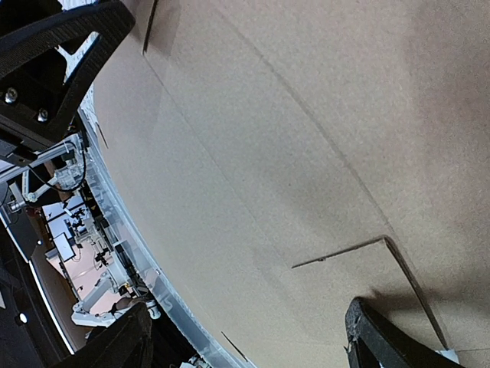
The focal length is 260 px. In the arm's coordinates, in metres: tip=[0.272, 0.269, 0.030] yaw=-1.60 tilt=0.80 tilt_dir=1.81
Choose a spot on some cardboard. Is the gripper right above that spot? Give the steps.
Cardboard: at (281, 133)
Spot straight below the gripper: (298, 270)
Gap right in the image ≈ -0.016 m
Gap up in the image ≈ 0.060 m
Image right, in the arm's axes = (cos(yaw), sin(yaw)) = (cos(-1.60), sin(-1.60)) = (-0.029, -1.000)
Image up, in the arm's axes = (-sin(yaw), cos(yaw)) = (1.000, -0.029)
Move = gap right × image right + gap up × image up = -0.016 × (-0.029, -1.000) + 0.060 × (1.000, -0.029) = (0.060, 0.014) m
Goal = tip + move = (0.272, 0.269) + (0.060, 0.014) = (0.332, 0.283) m
Length of the move = √(0.060² + 0.014²) = 0.062 m
Lined up (within 0.02 m)? 0.062 ≥ 0.02, so no
